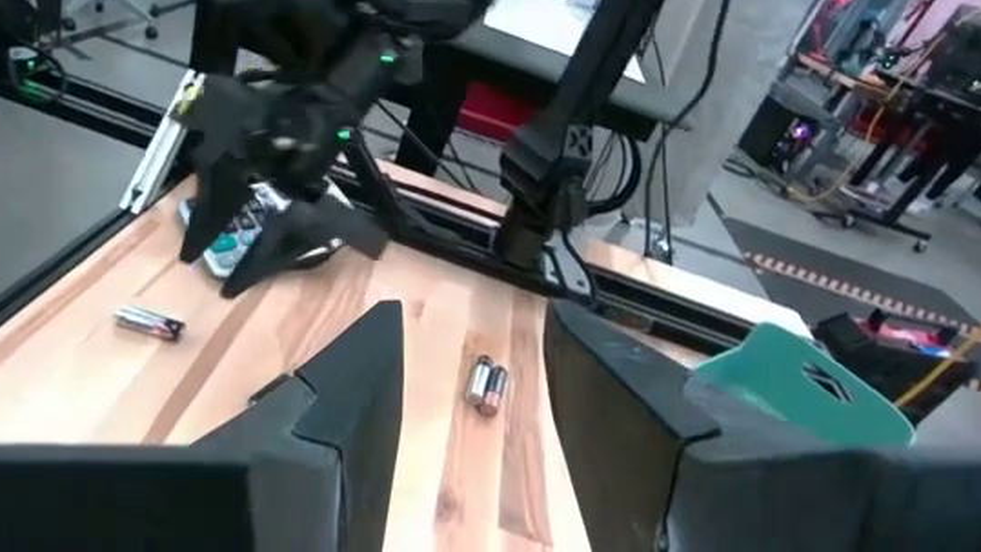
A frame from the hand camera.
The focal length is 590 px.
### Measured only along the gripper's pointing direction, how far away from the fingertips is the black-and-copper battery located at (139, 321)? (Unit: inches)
11.3 inches.

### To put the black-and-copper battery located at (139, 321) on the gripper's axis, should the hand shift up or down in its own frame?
Move the gripper down.

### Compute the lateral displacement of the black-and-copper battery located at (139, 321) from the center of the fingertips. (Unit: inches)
About 8.5 inches to the left, I think.

